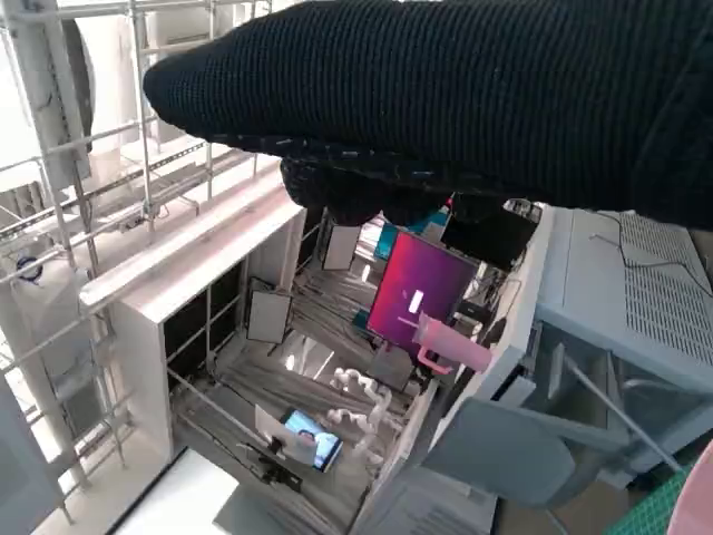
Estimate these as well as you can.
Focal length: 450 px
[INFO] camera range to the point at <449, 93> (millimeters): 67
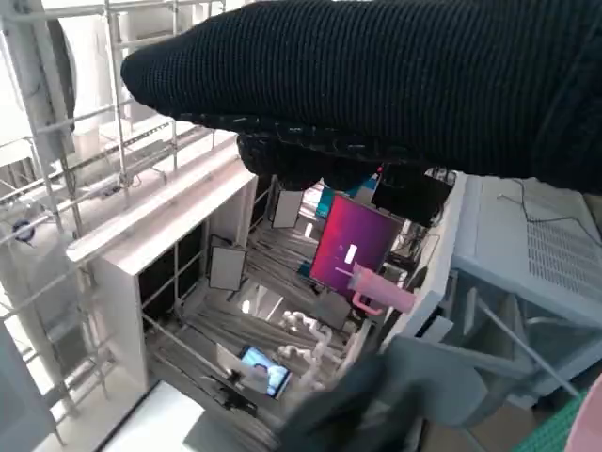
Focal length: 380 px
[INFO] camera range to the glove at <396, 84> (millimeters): 72
